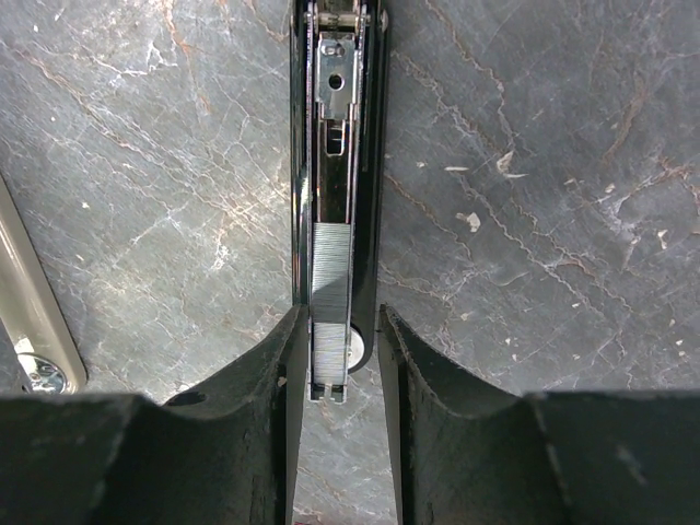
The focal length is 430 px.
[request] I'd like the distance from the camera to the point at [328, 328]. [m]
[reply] 0.16 m
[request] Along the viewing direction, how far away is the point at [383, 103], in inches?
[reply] 6 in
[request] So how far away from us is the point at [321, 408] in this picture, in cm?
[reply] 22 cm
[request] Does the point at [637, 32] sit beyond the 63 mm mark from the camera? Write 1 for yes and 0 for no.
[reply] 1
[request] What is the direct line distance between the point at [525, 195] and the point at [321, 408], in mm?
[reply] 144 mm
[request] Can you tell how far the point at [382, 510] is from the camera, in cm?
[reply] 27 cm
